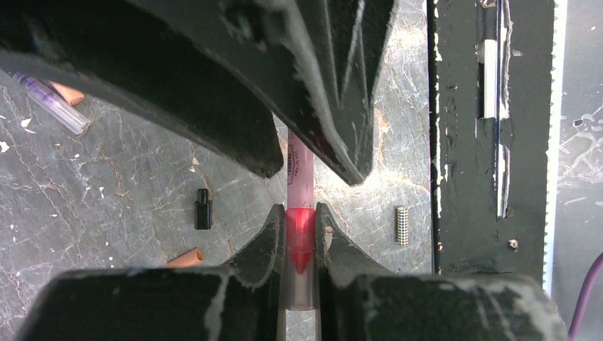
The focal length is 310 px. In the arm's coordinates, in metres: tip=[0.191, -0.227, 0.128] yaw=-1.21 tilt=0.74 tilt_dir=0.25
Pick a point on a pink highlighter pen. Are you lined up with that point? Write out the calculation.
Pink highlighter pen: at (300, 214)
Where the gripper would land if it went straight down: (289, 172)
Error right in the picture: about -0.003 m
Error up in the picture: about 0.006 m, ignoring height (the point only appears below the landing spot because of the viewpoint)
Picture right, in the arm's axes = (cos(yaw), sin(yaw)) = (cos(-1.21), sin(-1.21)) = (0.353, -0.936)
Picture up, in the arm's axes = (-sin(yaw), cos(yaw)) = (0.936, 0.353)
Move = error right * picture right + error up * picture up = -0.003 * (0.353, -0.936) + 0.006 * (0.936, 0.353) = (0.005, 0.005) m
New position = tip + move = (0.191, -0.227) + (0.005, 0.005) = (0.196, -0.222) m
Length of the move = sqrt(0.005^2 + 0.005^2) = 0.007 m
Lined up (within 0.02 m)? 0.007 < 0.02, so yes
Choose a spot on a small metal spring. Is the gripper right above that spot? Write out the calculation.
Small metal spring: at (400, 209)
Where the gripper would land if it went straight down: (289, 172)
Error right in the picture: about 0.102 m
Error up in the picture: about -0.038 m
Picture right, in the arm's axes = (cos(yaw), sin(yaw)) = (cos(-1.21), sin(-1.21)) = (0.353, -0.936)
Picture up, in the arm's axes = (-sin(yaw), cos(yaw)) = (0.936, 0.353)
Move = error right * picture right + error up * picture up = 0.102 * (0.353, -0.936) + (-0.038) * (0.936, 0.353) = (0.000, -0.109) m
New position = tip + move = (0.191, -0.227) + (0.000, -0.109) = (0.191, -0.336) m
Length of the move = sqrt(0.000^2 + (-0.109)^2) = 0.109 m
Lined up (within 0.02 m)? 0.109 >= 0.02, so no
